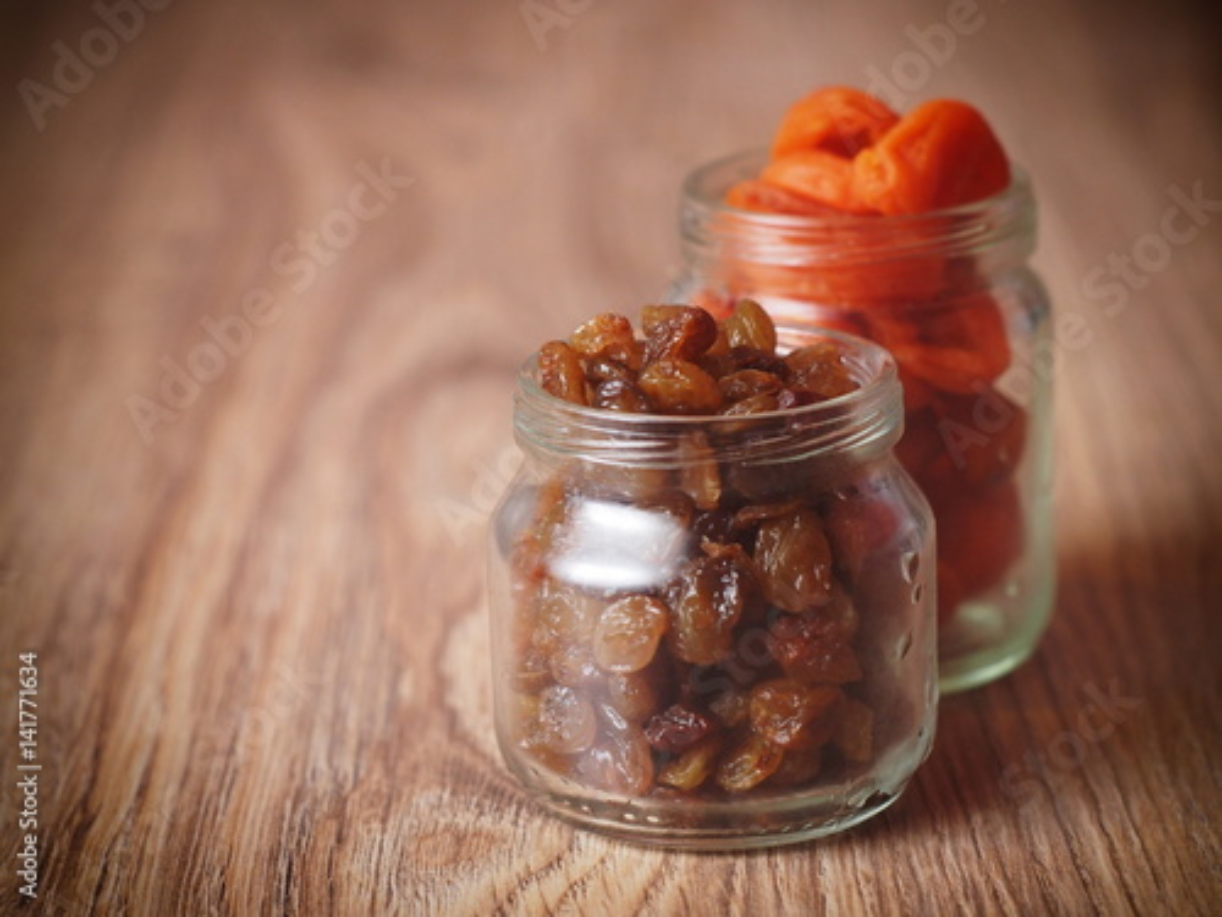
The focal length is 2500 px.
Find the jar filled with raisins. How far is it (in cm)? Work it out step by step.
Location: (714, 588)
Endpoints: (695, 309), (724, 847)
Size in pixels = sqrt((724 - 695)**2 + (847 - 309)**2) = 539 px
Actual size ~ 7.3 cm
Distance from the camera = focal length * actual size / size in pixels = 2500 * 7.3 / 539 = 33.9 cm
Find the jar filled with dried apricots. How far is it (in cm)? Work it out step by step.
Location: (925, 304)
Endpoints: (812, 99), (1042, 632)
Size in pixels = sqrt((1042 - 812)**2 + (632 - 99)**2) = 581 px
Actual size ~ 9.0 cm
Distance from the camera = focal length * actual size / size in pixels = 2500 * 9.0 / 581 = 38.7 cm
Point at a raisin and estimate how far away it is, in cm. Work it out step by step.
Location: (707, 610)
Endpoints: (690, 661), (724, 558)
Size in pixels = sqrt((724 - 690)**2 + (661 - 558)**2) = 108 px
Actual size ~ 1.4 cm
Distance from the camera = focal length * actual size / size in pixels = 2500 * 1.4 / 108 = 32.4 cm
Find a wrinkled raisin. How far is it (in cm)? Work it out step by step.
Location: (795, 561)
Endpoints: (788, 517), (802, 610)
Size in pixels = sqrt((802 - 788)**2 + (610 - 517)**2) = 94 px
Actual size ~ 1.2 cm
Distance from the camera = focal length * actual size / size in pixels = 2500 * 1.2 / 94 = 31.9 cm
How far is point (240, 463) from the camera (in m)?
0.497
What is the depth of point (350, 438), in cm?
50.6
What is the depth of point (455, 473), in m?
0.491
